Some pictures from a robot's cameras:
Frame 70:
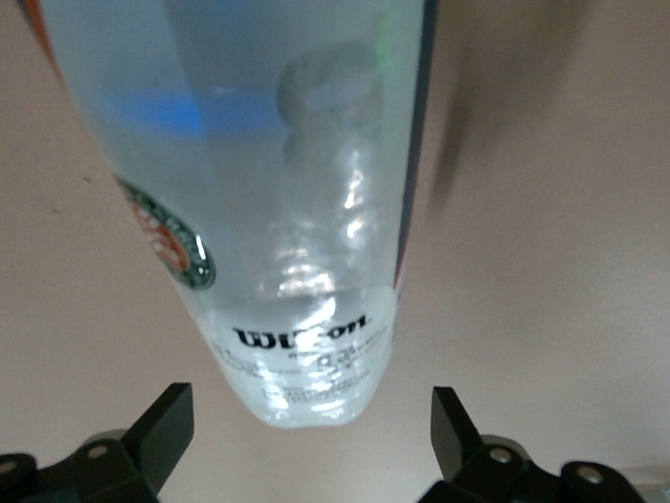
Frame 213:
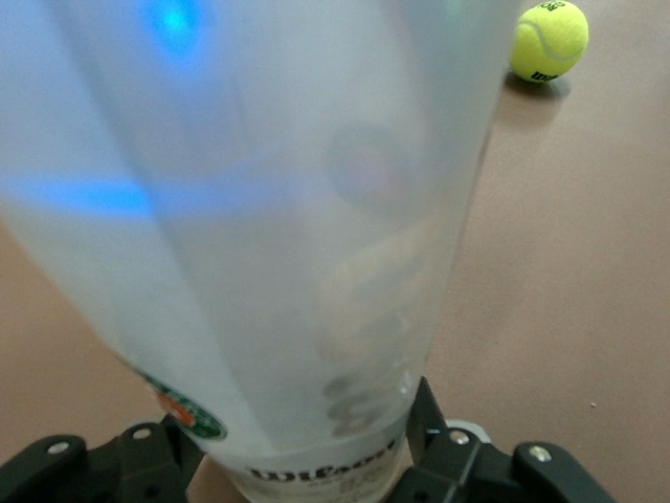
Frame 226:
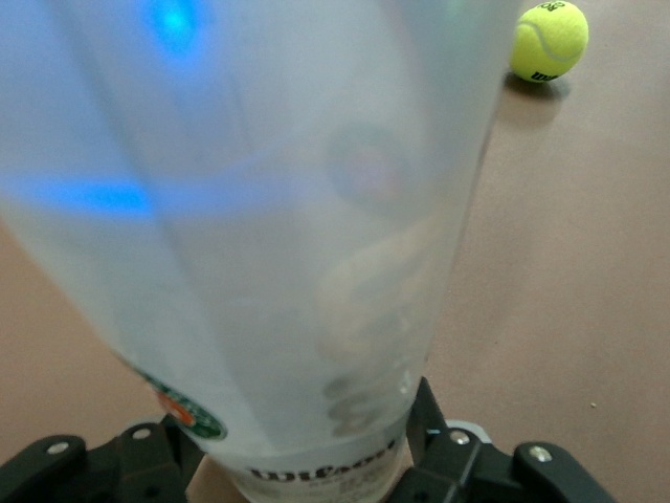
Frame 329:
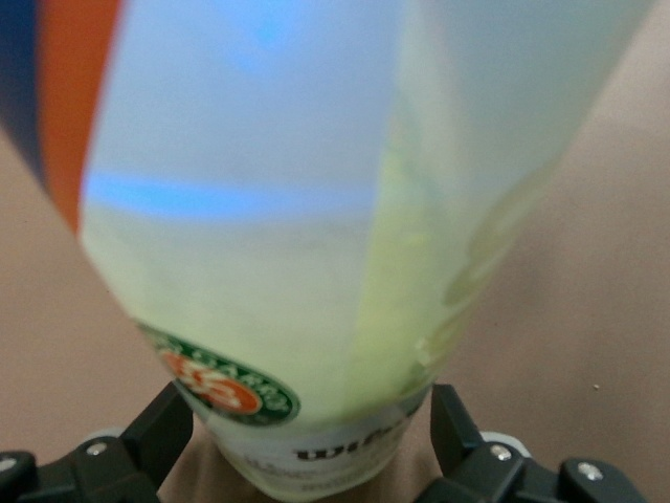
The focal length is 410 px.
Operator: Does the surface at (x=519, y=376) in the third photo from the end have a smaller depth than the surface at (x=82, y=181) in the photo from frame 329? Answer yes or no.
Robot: No.
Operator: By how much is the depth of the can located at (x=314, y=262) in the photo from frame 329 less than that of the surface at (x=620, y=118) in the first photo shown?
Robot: 0.078 meters.
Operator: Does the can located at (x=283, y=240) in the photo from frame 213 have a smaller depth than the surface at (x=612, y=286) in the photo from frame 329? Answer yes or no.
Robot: Yes.
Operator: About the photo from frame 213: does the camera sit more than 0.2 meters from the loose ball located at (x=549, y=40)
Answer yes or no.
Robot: Yes.
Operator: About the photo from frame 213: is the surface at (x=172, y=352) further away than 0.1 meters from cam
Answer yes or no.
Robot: No.
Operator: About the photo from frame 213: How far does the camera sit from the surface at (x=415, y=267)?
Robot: Approximately 0.092 meters.
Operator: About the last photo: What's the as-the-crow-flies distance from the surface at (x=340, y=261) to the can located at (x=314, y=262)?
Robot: Approximately 0.004 meters.
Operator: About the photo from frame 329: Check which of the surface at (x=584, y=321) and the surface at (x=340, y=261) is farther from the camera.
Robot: The surface at (x=584, y=321).
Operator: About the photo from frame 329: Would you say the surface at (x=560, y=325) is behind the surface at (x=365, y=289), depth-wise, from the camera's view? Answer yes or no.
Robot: Yes.
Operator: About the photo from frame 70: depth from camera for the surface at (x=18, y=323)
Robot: Approximately 0.216 meters.
